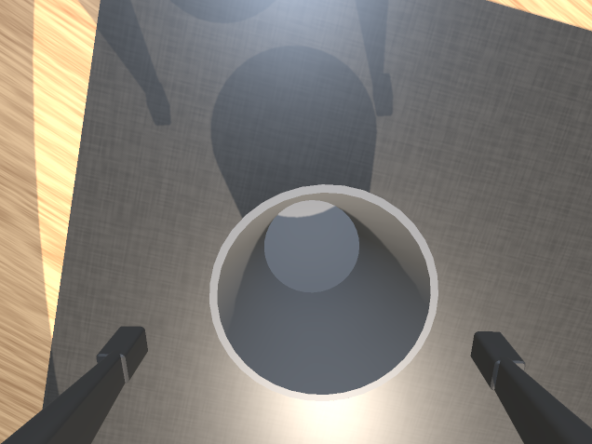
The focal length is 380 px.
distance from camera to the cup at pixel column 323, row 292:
228 mm
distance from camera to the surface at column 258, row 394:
247 mm
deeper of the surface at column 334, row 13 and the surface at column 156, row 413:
the surface at column 156, row 413
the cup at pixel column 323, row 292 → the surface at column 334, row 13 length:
156 mm
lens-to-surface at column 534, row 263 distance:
234 mm
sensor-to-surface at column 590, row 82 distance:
214 mm
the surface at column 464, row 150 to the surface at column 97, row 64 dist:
209 mm
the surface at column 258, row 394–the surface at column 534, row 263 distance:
191 mm
